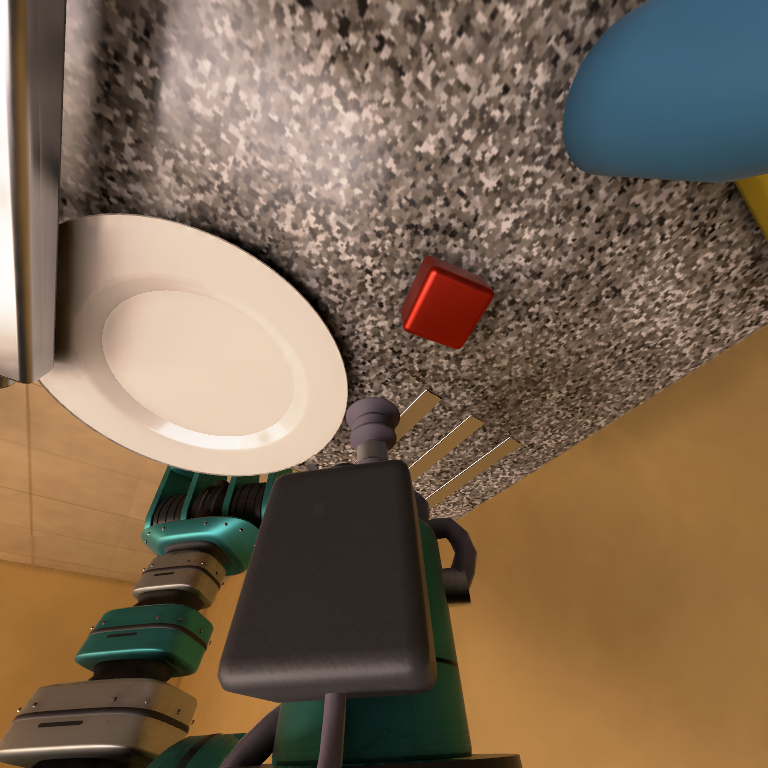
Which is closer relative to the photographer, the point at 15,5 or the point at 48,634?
the point at 15,5

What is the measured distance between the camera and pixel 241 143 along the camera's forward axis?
17.2 centimetres

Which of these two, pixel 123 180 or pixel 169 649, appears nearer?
pixel 123 180

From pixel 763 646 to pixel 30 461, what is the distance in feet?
9.416

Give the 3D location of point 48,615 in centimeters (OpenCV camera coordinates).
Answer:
(-275.3, 190.0, 239.9)

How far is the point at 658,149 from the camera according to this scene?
0.398ft

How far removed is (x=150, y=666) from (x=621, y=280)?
71.2 cm

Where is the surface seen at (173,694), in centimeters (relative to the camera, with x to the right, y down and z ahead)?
(-27.0, 39.9, 37.5)

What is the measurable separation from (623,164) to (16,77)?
272 mm

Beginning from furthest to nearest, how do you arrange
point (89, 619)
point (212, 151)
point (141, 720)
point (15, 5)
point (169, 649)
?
point (89, 619) → point (169, 649) → point (141, 720) → point (212, 151) → point (15, 5)

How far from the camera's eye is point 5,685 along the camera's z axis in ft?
6.870

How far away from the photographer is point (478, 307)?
200mm

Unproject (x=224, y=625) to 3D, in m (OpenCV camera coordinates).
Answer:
(-1.203, 1.821, 2.204)

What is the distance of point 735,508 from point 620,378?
33.2cm

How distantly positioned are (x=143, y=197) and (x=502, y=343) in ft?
0.920

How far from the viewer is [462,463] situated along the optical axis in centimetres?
36.0

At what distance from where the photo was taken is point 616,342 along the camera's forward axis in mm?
261

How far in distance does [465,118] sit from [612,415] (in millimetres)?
312

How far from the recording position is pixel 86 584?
103.43 inches

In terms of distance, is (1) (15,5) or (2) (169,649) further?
(2) (169,649)

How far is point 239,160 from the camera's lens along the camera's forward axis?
0.176 meters

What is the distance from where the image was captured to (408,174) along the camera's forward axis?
0.600 feet

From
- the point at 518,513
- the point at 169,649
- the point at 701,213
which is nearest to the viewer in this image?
the point at 701,213
